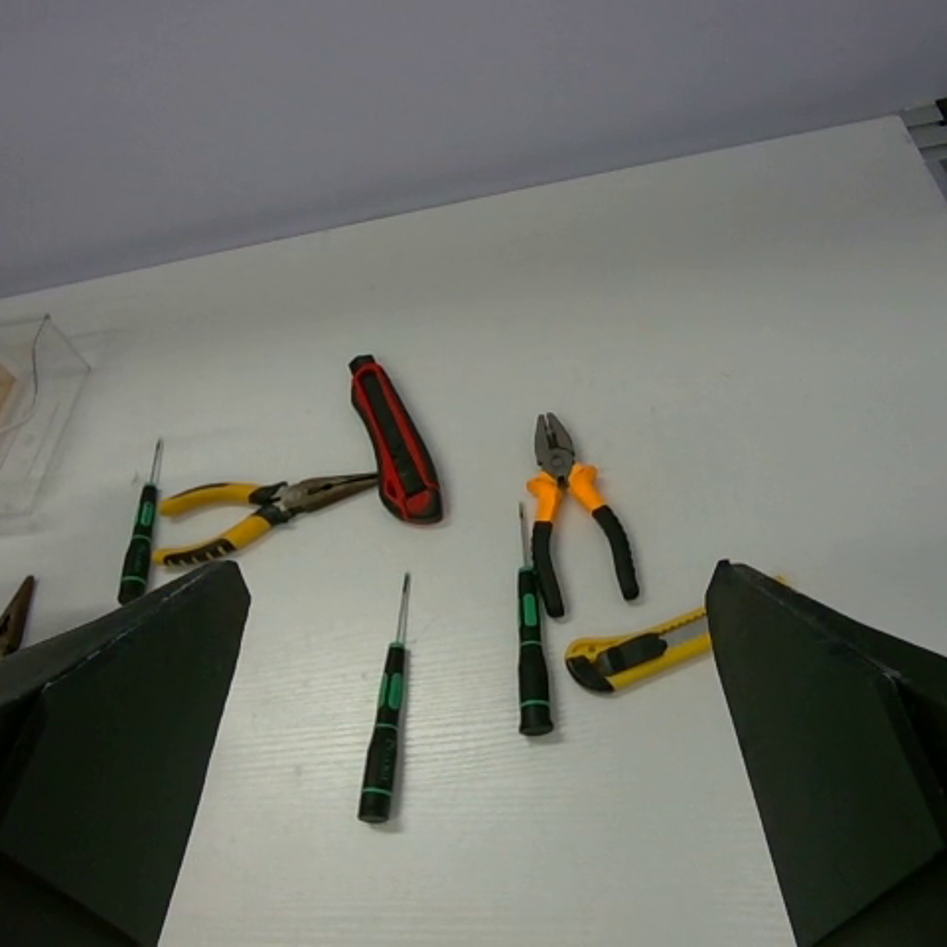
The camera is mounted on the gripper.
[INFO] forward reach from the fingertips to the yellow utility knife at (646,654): 4.5in
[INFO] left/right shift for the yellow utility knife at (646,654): Right 3.6in
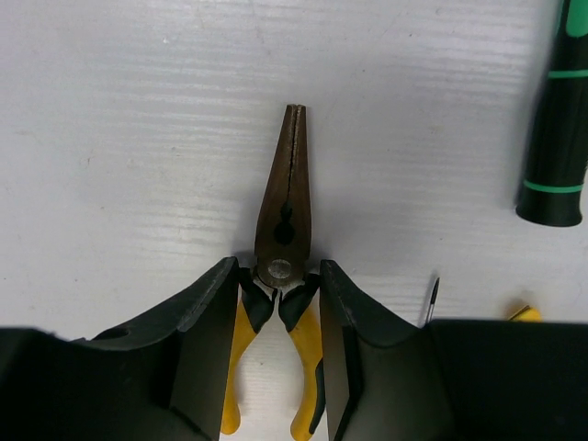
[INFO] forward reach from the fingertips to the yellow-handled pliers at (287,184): 0.4in
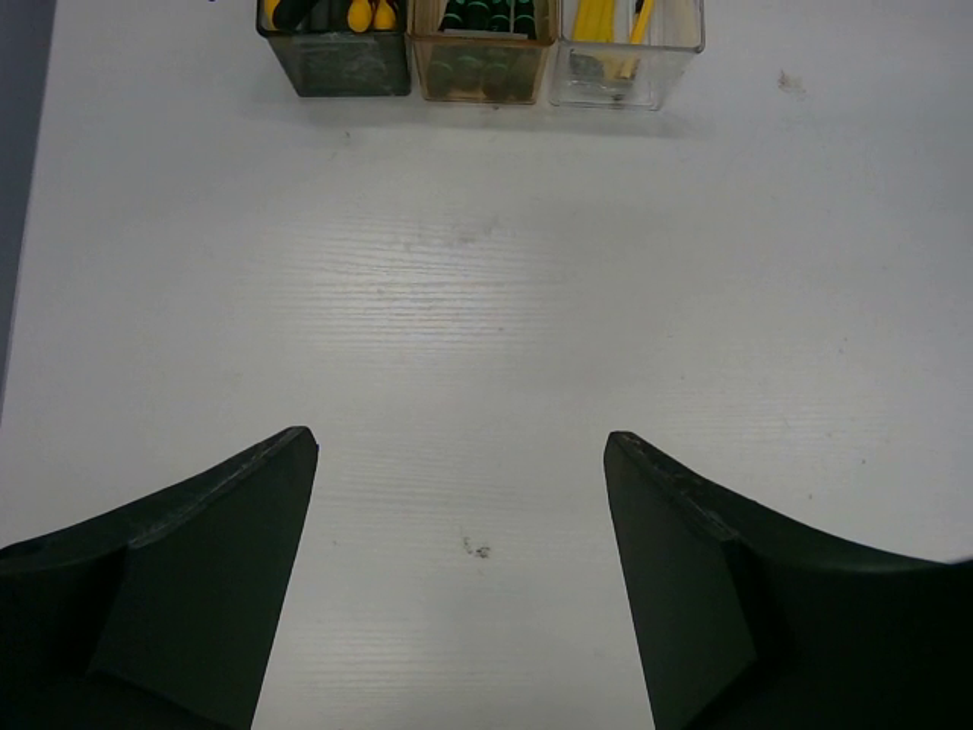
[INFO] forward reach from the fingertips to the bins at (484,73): 11.0in
